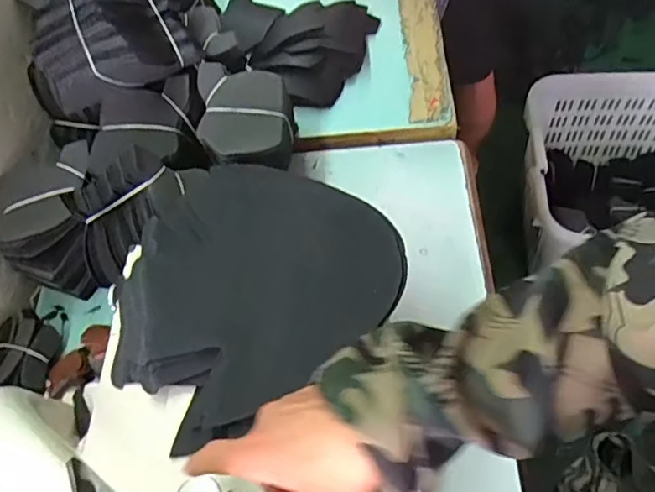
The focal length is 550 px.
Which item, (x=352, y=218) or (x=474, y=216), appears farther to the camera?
(x=474, y=216)

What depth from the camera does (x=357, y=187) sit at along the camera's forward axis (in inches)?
27.11

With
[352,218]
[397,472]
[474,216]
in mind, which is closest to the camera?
[397,472]

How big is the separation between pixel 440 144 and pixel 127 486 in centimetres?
51.7

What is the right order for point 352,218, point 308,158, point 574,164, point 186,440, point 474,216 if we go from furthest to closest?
1. point 574,164
2. point 308,158
3. point 474,216
4. point 352,218
5. point 186,440

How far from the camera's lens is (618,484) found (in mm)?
479

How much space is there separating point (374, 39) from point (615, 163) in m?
0.99

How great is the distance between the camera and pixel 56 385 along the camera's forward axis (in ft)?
1.82

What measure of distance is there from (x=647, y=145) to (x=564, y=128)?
244mm

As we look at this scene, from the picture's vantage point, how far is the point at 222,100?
0.62 m

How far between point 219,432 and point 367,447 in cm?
15.1

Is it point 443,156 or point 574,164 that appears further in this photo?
point 574,164

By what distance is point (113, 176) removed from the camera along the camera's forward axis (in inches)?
21.03

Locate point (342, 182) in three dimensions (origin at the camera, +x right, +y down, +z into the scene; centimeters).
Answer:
(1.9, -8.0, 69.6)

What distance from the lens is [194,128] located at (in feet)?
2.11

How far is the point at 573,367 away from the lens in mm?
305

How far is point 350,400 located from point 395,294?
153mm

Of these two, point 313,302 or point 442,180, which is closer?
point 313,302

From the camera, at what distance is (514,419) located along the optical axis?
0.30 meters

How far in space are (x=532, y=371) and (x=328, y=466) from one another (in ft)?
0.41

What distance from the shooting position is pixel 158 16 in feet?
2.03

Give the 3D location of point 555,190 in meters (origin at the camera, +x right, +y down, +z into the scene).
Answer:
(0.659, -0.161, 1.584)

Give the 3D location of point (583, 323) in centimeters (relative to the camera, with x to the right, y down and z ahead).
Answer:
(14.6, 4.4, 31.3)
